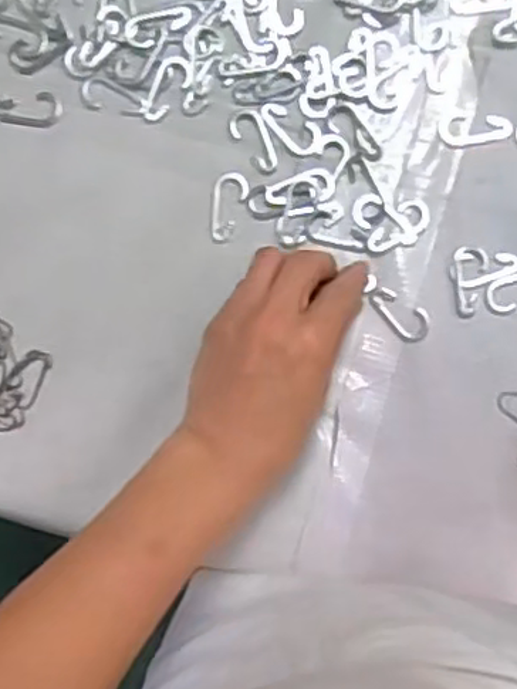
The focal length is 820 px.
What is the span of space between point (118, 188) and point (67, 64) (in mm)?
74

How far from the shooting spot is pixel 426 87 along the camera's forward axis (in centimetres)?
44.6

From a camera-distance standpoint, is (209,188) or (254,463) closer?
(254,463)

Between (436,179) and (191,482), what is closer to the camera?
(191,482)

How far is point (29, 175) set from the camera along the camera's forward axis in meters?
0.469

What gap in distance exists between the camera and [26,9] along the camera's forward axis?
47.9cm

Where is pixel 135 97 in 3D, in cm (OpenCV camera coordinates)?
(-6.6, -13.3, 46.8)

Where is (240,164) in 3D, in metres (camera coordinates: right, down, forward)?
(-0.009, -0.097, 0.458)

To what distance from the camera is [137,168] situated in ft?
1.518

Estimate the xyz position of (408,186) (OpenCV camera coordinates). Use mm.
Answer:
(80, -83, 444)

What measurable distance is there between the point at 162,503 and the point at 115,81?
0.240 m

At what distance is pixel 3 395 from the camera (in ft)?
1.530

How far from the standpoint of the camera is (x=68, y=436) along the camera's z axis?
0.463 metres

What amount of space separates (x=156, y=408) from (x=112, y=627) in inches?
5.84

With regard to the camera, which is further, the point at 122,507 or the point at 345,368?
the point at 345,368

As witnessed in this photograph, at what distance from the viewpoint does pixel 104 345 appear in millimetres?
463

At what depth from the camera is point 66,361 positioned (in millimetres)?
466

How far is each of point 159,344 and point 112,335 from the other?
0.086 ft

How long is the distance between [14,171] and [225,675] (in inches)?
11.44

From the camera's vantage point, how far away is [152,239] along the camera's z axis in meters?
0.461

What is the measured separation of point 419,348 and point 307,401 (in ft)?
0.273
